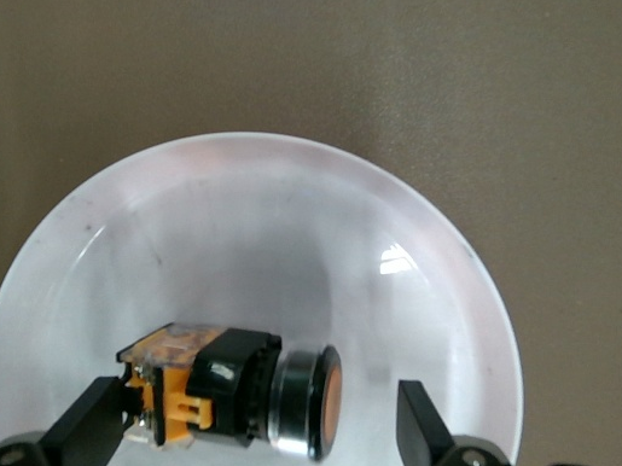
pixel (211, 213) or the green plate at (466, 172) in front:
green plate not found
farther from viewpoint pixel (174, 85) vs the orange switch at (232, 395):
pixel (174, 85)
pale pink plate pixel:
(257, 232)
